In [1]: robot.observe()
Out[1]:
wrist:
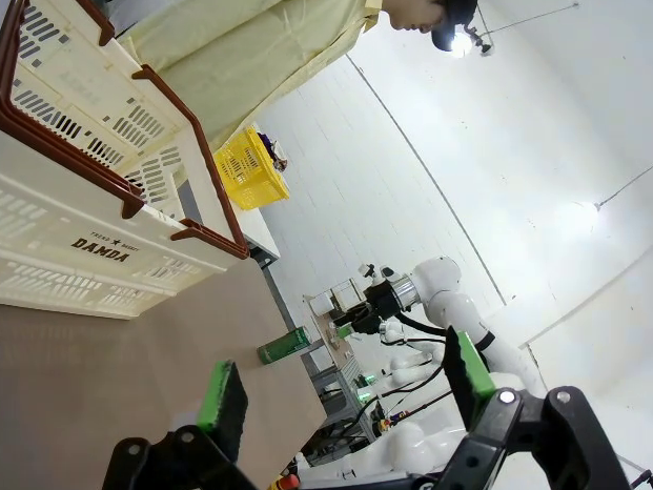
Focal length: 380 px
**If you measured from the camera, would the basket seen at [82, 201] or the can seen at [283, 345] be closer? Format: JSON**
{"result": "basket"}

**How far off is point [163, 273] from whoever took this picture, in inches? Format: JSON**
{"result_in": 15.8}

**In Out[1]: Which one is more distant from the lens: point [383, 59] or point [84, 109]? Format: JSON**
{"result": "point [383, 59]"}

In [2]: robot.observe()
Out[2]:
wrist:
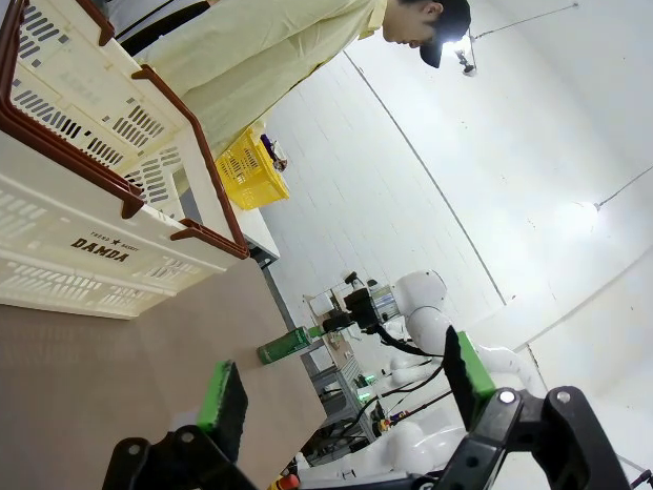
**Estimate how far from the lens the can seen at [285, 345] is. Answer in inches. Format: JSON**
{"result_in": 35.4}

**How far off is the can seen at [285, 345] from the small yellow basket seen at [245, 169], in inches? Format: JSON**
{"result_in": 28.8}

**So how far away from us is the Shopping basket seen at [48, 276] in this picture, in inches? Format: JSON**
{"result_in": 11.2}

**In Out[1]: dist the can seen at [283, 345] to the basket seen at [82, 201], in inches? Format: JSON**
{"result_in": 28.5}

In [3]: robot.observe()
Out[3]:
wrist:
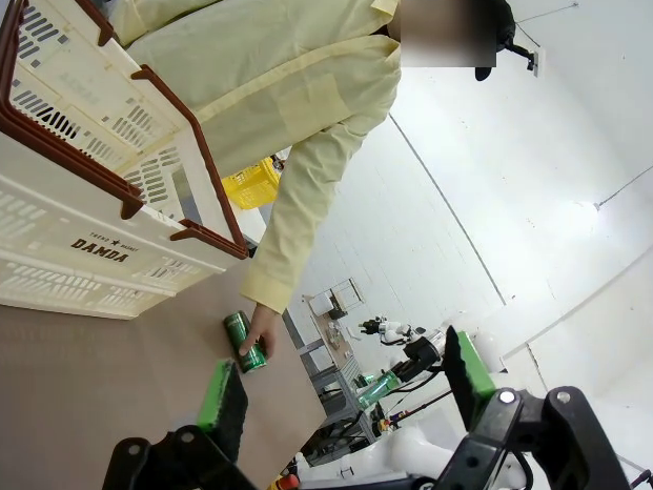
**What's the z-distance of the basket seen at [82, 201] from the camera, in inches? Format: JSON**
{"result_in": 9.0}

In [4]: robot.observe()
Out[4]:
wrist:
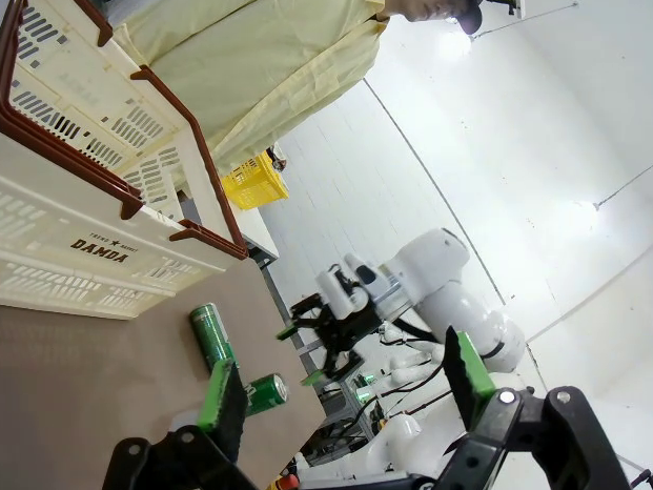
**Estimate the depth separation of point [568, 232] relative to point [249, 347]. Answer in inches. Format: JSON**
{"result_in": 123.4}

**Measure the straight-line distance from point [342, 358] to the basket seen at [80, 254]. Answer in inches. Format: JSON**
{"result_in": 19.3}

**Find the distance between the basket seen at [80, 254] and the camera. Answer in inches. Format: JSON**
{"result_in": 11.3}

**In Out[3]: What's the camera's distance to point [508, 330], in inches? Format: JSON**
{"result_in": 164.0}

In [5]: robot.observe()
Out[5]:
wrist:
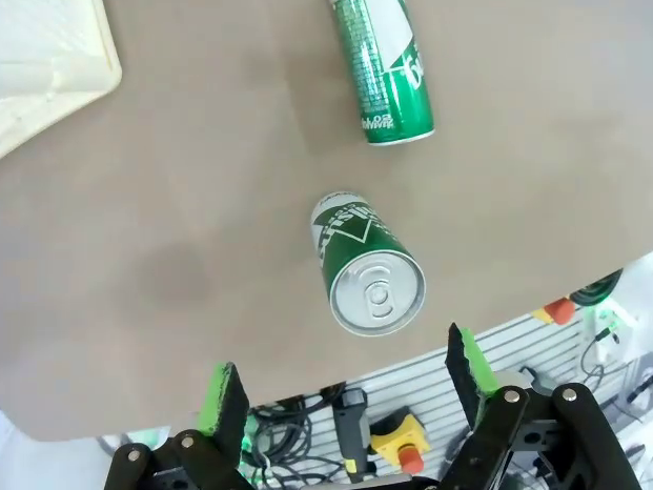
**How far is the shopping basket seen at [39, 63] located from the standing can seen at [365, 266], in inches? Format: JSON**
{"result_in": 8.1}

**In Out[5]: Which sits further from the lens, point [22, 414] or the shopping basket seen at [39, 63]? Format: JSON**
{"result": "point [22, 414]"}

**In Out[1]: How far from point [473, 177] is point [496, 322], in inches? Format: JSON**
{"result_in": 70.2}

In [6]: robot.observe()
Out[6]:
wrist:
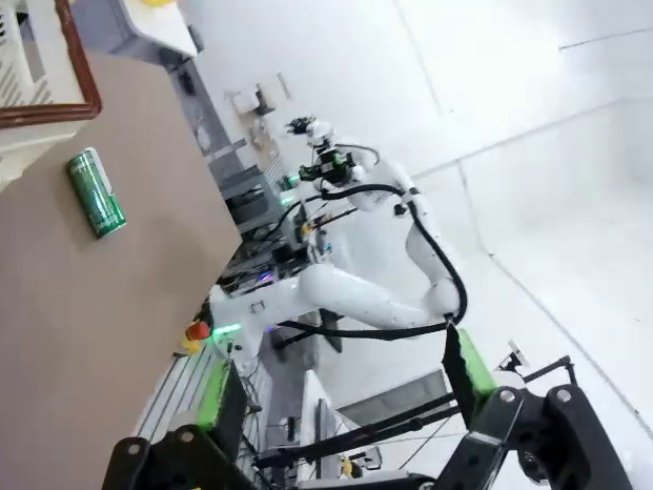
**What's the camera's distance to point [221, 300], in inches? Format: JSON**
{"result_in": 42.8}

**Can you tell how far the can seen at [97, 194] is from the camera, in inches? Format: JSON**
{"result_in": 18.8}

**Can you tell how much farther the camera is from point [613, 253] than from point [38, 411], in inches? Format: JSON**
{"result_in": 117.2}

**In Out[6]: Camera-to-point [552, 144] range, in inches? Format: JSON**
{"result_in": 161.5}

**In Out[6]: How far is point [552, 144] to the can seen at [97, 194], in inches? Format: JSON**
{"result_in": 195.4}

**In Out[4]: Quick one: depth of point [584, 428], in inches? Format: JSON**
{"result_in": 3.0}

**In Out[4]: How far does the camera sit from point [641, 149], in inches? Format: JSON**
{"result_in": 140.2}

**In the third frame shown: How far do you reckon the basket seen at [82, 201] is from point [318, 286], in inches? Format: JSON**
{"result_in": 182.1}

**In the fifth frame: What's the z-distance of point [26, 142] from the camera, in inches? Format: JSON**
{"result_in": 10.0}

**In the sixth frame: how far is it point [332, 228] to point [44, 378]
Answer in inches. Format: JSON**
{"result_in": 128.7}

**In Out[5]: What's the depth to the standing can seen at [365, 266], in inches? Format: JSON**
{"result_in": 7.4}

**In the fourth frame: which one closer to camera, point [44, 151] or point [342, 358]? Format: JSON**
{"result": "point [44, 151]"}

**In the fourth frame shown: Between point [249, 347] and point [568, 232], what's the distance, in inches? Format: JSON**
{"result_in": 175.3}

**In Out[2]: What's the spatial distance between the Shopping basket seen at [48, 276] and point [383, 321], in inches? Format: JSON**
{"result_in": 29.4}

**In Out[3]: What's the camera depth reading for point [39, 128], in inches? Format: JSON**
{"result_in": 6.4}

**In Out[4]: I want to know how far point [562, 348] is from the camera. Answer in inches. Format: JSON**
{"result_in": 155.4}

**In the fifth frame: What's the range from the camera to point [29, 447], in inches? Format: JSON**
{"result_in": 41.5}

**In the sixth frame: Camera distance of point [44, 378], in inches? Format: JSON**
{"result_in": 12.5}

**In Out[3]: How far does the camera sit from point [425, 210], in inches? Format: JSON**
{"result_in": 178.5}

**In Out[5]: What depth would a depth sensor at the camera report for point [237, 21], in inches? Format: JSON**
{"result_in": 9.7}

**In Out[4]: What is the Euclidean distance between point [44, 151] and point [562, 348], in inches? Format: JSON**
{"result_in": 198.1}

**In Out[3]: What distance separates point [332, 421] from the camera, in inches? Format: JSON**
{"result_in": 100.9}

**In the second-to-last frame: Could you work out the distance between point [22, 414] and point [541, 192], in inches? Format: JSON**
{"result_in": 26.7}

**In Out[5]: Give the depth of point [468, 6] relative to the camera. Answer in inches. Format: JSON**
{"result_in": 10.2}

